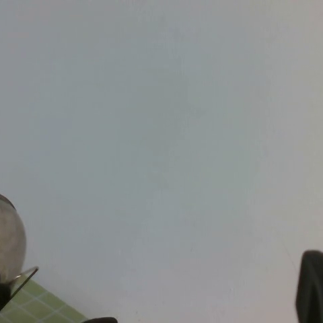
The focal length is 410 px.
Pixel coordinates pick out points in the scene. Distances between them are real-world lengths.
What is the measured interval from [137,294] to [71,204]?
0.192 meters

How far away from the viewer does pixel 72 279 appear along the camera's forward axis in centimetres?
74.3

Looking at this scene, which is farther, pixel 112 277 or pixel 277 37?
pixel 112 277

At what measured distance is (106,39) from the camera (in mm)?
635

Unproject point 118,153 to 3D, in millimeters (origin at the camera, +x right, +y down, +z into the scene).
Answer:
(-70, -12, 656)

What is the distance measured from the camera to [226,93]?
0.561m

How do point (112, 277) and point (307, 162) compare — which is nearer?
point (307, 162)

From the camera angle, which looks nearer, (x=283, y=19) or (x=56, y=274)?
(x=283, y=19)

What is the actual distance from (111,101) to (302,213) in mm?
329

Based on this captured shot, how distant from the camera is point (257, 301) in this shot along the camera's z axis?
575 mm

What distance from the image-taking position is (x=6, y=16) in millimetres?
716

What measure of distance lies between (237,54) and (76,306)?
1.623 feet

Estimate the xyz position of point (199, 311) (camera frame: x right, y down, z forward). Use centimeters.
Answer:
(5.9, 23.1, 62.7)

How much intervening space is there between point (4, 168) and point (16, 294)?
9.20 inches

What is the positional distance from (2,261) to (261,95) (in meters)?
0.400

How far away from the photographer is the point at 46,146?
720mm

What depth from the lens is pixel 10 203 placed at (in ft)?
1.831

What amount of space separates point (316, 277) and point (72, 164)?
2.072ft

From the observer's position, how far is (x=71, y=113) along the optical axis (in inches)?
27.04

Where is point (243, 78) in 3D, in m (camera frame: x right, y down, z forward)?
(0.109, -0.110, 0.547)

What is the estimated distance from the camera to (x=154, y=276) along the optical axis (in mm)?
660
